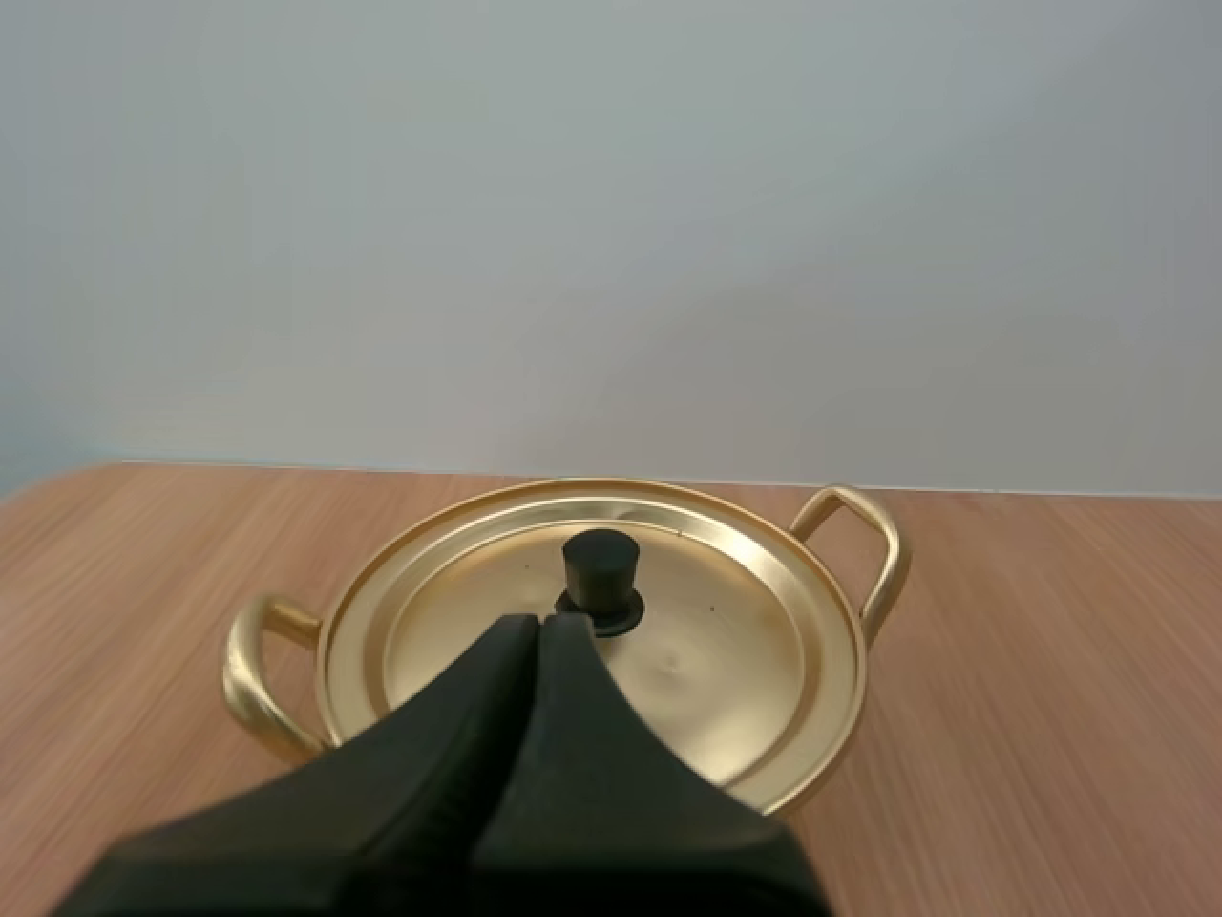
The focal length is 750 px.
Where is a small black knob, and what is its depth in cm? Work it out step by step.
Position in the image: (600, 554)
Edges: (599, 530), (599, 635)
Apparent span = 635 - 530 = 105 px
Actual span ≈ 3.1 cm
Depth = focal length × actual span / apparent span = 750 × 3.1 / 105 = 22.1 cm
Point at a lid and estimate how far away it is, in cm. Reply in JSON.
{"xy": [739, 658], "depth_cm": 22.2}
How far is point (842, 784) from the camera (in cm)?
26.6
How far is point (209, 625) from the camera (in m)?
0.329
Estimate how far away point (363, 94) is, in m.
0.345
